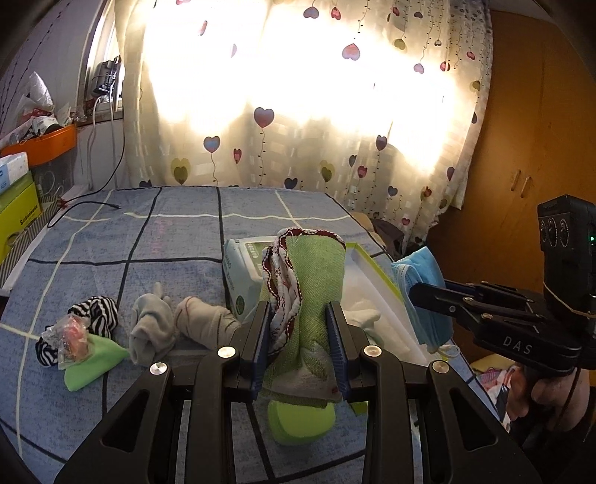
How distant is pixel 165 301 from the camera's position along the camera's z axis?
9.03 inches

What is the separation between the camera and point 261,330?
93mm

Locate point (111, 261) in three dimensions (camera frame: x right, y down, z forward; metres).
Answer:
(-0.305, 0.019, 0.286)

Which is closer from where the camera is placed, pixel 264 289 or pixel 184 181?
pixel 264 289

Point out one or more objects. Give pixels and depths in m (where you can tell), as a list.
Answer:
- green towel [317,283]: 0.127 m
- lime-green container [300,421]: 0.143 m
- worktop [175,238]: 0.375 m
- small clear plastic packet [65,335]
- striped black-and-white sock [95,311]

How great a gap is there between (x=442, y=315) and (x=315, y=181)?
0.692 meters

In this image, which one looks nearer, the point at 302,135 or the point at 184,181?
the point at 184,181

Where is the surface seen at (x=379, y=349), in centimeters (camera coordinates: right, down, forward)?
(3.2, 3.8, 7.8)

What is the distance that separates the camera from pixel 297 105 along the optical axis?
23.18 inches

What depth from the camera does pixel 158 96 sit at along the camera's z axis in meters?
0.419

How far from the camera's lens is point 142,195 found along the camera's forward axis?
0.470 meters

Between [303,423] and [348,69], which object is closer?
[303,423]

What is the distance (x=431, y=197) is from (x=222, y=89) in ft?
2.955

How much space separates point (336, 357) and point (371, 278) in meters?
0.334

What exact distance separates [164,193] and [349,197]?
65.6 cm

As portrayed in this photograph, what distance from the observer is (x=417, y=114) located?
69.7 centimetres

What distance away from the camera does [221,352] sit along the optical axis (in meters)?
0.076

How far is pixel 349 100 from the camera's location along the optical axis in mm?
616
